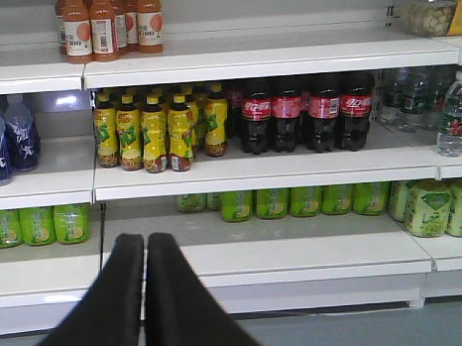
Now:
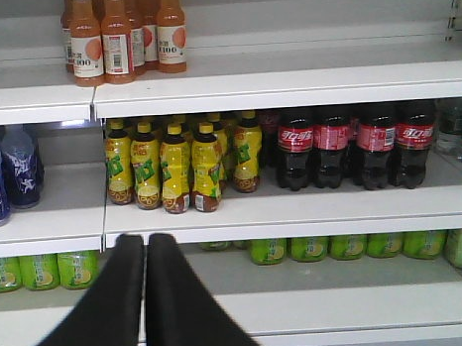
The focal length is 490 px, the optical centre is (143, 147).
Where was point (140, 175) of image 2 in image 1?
[124, 140]
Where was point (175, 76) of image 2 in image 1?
[153, 56]
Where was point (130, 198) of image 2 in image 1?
[116, 162]
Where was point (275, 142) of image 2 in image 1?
[239, 114]
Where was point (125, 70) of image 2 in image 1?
[110, 50]
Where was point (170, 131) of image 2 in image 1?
[149, 101]
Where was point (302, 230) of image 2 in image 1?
[264, 183]
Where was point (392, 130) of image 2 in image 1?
[336, 100]
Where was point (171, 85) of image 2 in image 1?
[149, 62]
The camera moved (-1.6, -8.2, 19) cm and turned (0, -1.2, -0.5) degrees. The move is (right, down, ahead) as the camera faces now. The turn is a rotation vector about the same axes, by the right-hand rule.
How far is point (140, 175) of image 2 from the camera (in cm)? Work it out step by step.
Match in image 1: (124, 140)
Lens distortion: small
Without the rotation = (124, 140) rotated by (0, 1.2, 0.5) degrees = (134, 140)
Disparity in y = 140 - 175 = -35 px
Pixels from centre = 140 - 147 = -7 px
Depth = (focal length * move down - pixels from centre * move ahead) / disparity = (490 * (-8.2) - (-7) * 19) / (-35) = (-4018 - (-133)) / (-35) = -3885 / (-35) = 111.0 cm
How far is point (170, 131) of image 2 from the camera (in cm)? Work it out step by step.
Match in image 1: (149, 101)
Lens distortion: small
Without the rotation = (149, 101) rotated by (0, 1.2, 0.5) degrees = (160, 101)
Disparity in y = 101 - 131 = -30 px
Pixels from centre = 101 - 147 = -46 px
Depth = (focal length * move down - pixels from centre * move ahead) / disparity = (490 * (-8.2) - (-46) * 19) / (-30) = (-4018 - (-874)) / (-30) = -3144 / (-30) = 104.8 cm
